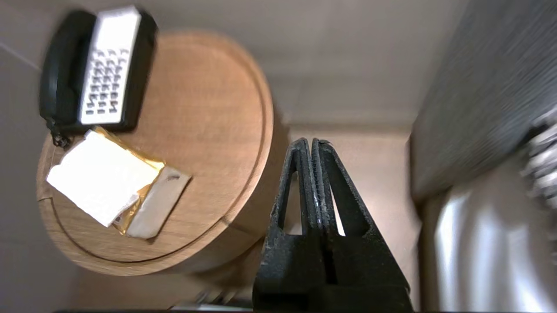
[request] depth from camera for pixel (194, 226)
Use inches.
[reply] 14.6 inches.
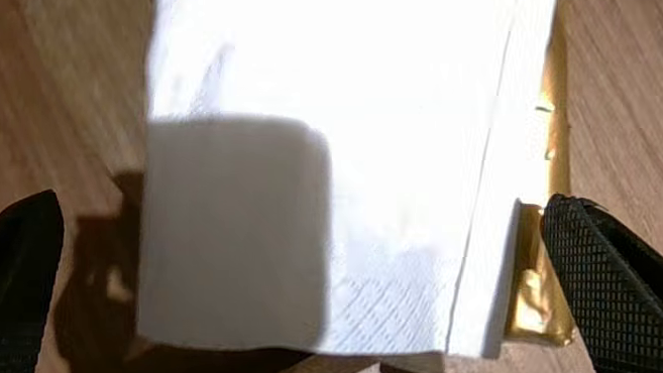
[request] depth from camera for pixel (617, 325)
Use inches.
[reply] 3.8 inches.
